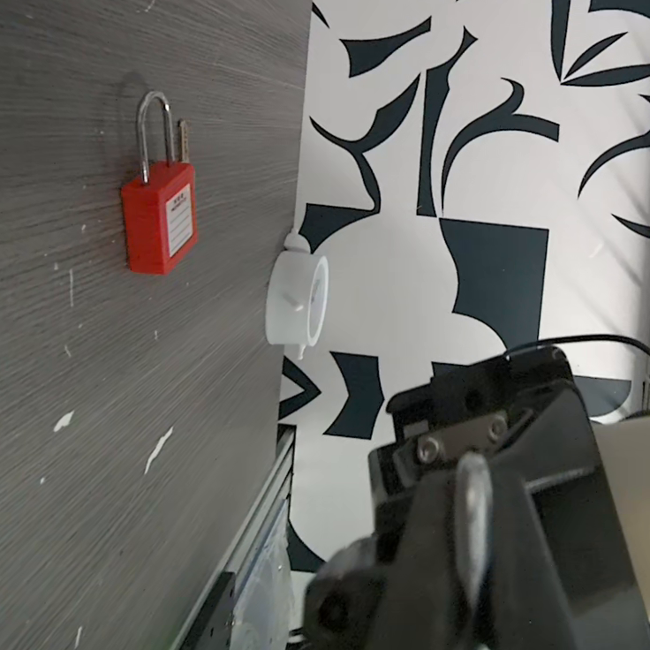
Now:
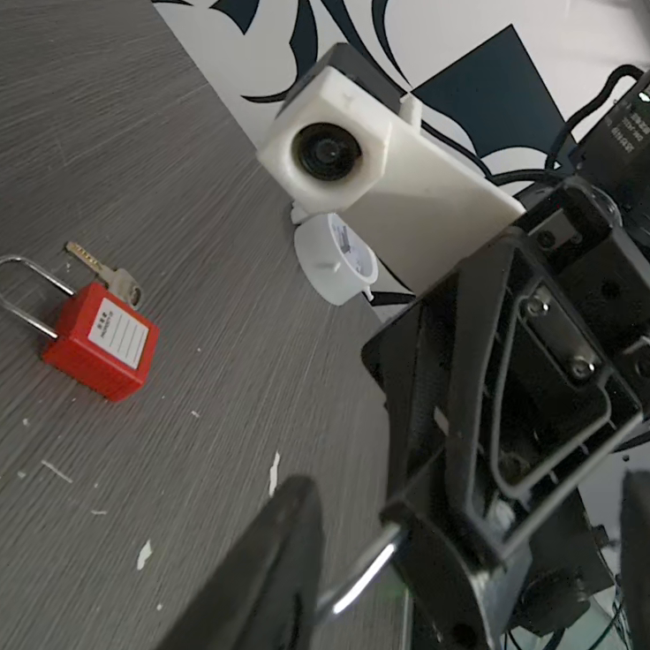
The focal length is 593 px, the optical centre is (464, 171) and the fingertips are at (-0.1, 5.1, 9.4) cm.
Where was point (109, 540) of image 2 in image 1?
[56, 382]
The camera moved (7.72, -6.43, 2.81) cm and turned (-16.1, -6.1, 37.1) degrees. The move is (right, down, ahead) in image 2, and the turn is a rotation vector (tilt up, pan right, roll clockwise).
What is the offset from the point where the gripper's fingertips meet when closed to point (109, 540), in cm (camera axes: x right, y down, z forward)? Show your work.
Match in image 1: (56, 382)
Lens distortion: small
Without the rotation = (56, 382) rotated by (16.1, 6.1, -37.1) degrees = (301, 364)
Parallax in x = 301 - 109 = 192 px
Pixels from centre = 301 - 464 = -163 px
Depth = (focal length * move right - pixels from centre * move ahead) / parallax = (593 * 7.72 - (-163) * 2.81) / 192 = (4577.96 - (-458.03)) / 192 = 5035.99 / 192 = 26.2 cm
Right of the camera: about -15.8 cm
Down from the camera: about 15.3 cm
From the fingertips = (right, down, depth) - fingertips = (-15.8, 15.3, 26.2) - (-0.1, 5.1, 9.4) = (-15.7, 10.2, 16.8) cm
If I closed now, would that point be between the fingertips? no
